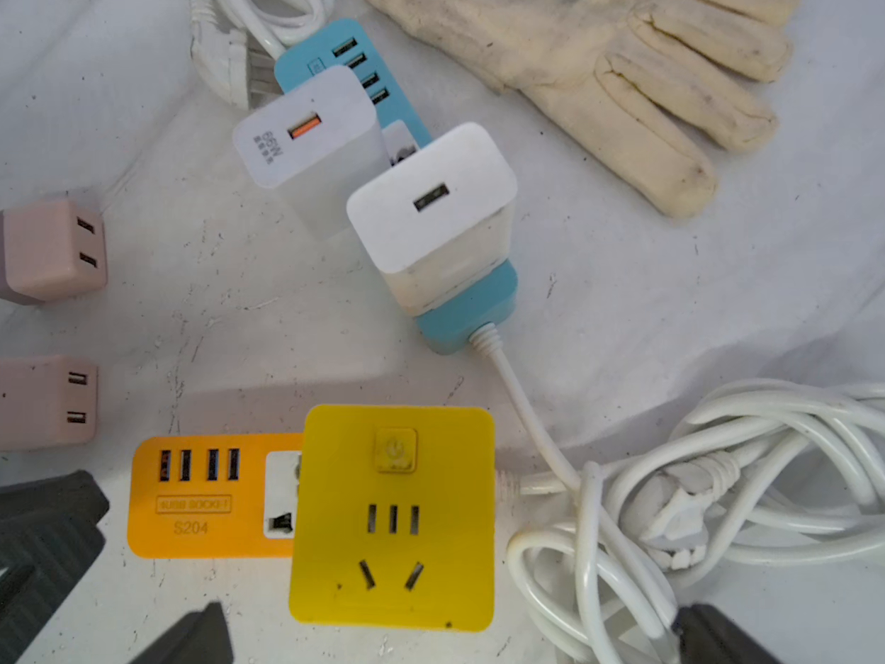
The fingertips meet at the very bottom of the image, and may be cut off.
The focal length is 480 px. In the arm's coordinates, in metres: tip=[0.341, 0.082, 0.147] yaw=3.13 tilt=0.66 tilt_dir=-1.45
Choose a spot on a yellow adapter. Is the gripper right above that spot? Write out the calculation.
Yellow adapter: pixel (394, 541)
Going straight down, the gripper lands at: (463, 585)
Error right in the image ≈ -0.020 m
Error up in the image ≈ 0.011 m
Image right, in the arm's axes = (cos(yaw), sin(yaw)) = (cos(3.13), sin(3.13)) = (-1.000, 0.012)
Image up, in the arm's axes = (-sin(yaw), cos(yaw)) = (-0.012, -1.000)
Move = error right · image right + error up · image up = -0.020 · (-1.000, 0.012) + 0.011 · (-0.012, -1.000) = (0.020, -0.011) m
New position = tip + move = (0.341, 0.082) + (0.020, -0.011) = (0.361, 0.071) m
Length of the move = √(0.020² + (-0.011)²) = 0.023 m
Lined up (within 0.02 m)? 0.023 ≥ 0.02, so no
